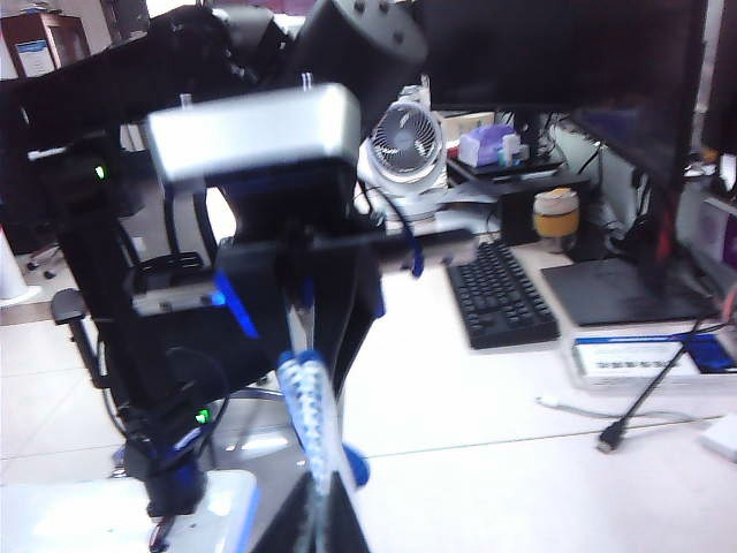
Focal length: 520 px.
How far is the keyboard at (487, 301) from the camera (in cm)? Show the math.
Real size ≈ 13.0 cm
Edge pixels: (460, 310), (534, 286)
Size in pixels = sqrt((534 - 460)^2 + (310 - 286)^2) = 78 px
Distance = focal length * real size / size in pixels = 520 * 13.0 / 78 = 86.7 cm
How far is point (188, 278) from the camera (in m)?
0.260
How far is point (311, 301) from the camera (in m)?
0.233
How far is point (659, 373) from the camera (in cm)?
66.7
